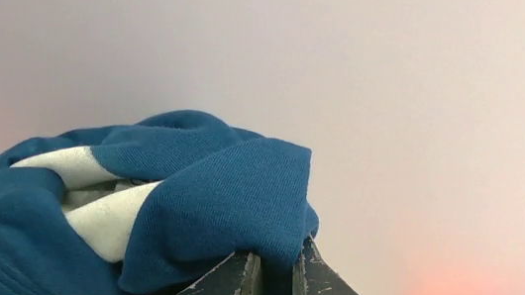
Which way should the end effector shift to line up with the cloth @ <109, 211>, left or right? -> Left
